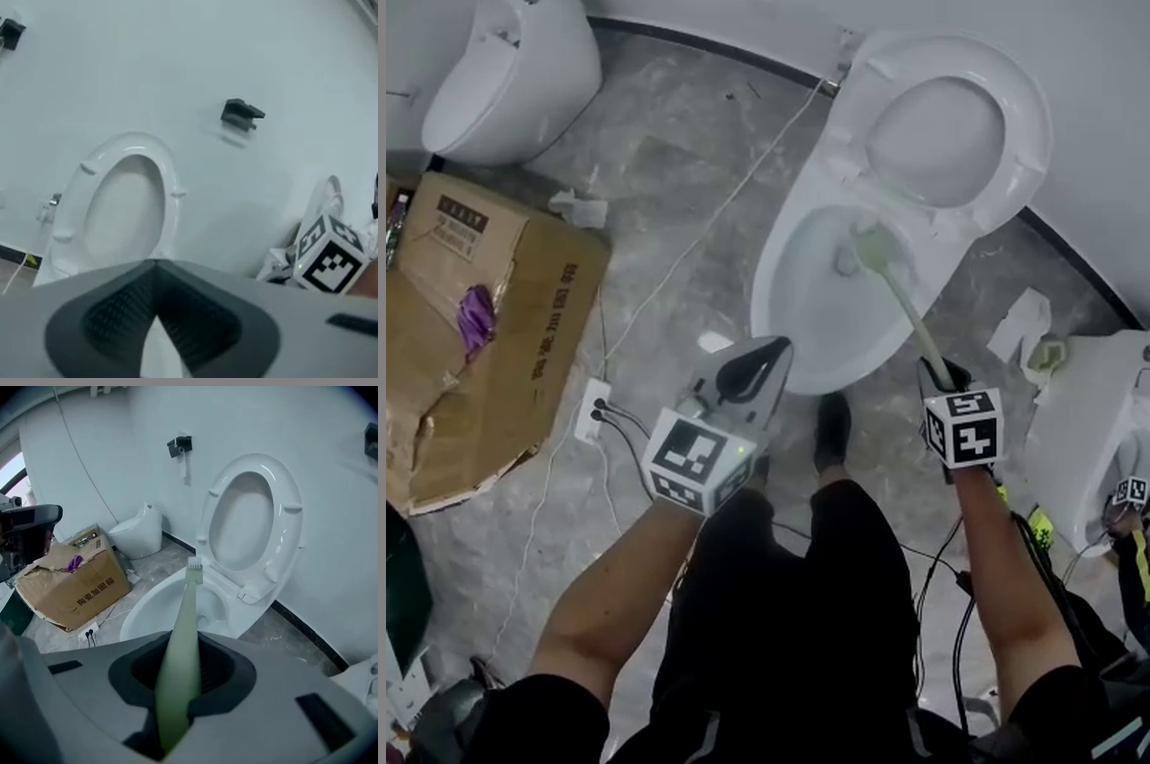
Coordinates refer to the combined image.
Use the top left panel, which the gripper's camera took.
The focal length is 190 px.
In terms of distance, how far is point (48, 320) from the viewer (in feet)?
0.159

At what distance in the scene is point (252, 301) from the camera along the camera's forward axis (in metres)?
0.074

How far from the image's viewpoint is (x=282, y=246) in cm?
134.9

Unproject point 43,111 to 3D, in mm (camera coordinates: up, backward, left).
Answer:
(307, -608, 585)

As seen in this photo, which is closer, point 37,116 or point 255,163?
point 37,116

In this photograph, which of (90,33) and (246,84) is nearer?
(90,33)

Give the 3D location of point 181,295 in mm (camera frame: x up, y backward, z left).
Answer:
(-51, -90, 2)

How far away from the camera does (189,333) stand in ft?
0.282

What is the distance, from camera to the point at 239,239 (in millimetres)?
1172

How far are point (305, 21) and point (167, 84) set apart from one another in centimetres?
104.7

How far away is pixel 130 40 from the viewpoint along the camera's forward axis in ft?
2.099

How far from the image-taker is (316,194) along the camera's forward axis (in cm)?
87.9

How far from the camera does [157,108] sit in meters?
0.774

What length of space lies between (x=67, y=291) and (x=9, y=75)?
3.091 ft

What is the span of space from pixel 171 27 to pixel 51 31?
1.697ft

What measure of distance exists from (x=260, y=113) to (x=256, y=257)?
36.29 inches

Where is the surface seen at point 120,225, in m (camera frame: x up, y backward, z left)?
(-0.111, -0.546, 0.199)

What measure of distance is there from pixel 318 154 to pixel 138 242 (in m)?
1.284

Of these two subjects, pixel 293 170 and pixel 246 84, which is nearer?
pixel 246 84

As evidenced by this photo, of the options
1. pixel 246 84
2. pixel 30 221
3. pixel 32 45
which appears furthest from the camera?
pixel 246 84

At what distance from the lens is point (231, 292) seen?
0.267 feet

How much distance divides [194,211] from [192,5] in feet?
3.295

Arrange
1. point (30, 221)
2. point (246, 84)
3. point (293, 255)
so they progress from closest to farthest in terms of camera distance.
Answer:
point (293, 255), point (30, 221), point (246, 84)
